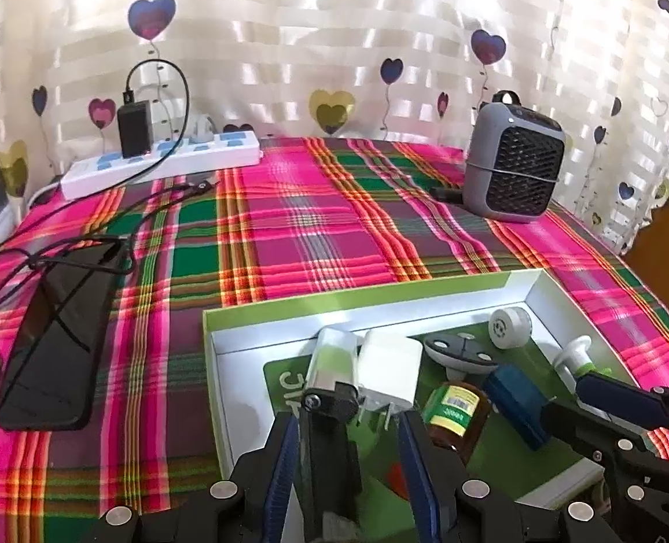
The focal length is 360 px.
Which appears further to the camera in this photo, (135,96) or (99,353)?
(135,96)

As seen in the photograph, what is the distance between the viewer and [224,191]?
13.75 inches

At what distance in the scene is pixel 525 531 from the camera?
5.5 cm

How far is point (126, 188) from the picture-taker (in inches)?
14.16

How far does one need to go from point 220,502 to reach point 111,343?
0.169 meters

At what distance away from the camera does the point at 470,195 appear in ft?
1.157

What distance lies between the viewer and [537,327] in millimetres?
236

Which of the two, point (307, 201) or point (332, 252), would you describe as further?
point (307, 201)

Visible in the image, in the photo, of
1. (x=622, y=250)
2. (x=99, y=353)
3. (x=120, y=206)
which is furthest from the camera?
(x=622, y=250)

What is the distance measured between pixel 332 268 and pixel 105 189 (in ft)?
0.965

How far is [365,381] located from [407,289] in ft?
0.217

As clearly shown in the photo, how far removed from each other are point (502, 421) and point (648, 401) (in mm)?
85

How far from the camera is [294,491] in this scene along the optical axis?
0.133 m

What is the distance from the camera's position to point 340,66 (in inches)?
18.05

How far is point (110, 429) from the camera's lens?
0.145m

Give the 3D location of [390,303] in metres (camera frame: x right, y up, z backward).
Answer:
(0.033, -0.019, -0.209)

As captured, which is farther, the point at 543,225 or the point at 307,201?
the point at 543,225

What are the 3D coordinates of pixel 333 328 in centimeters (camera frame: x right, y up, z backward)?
(-0.1, -3.3, -20.3)

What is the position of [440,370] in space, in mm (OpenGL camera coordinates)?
(62, -56, -195)

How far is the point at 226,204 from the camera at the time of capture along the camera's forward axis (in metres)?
0.327

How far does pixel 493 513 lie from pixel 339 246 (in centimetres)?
24.2

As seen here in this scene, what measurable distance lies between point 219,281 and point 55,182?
13.88 inches

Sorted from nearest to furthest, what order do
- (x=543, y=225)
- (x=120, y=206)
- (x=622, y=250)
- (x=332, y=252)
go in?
(x=332, y=252)
(x=120, y=206)
(x=543, y=225)
(x=622, y=250)
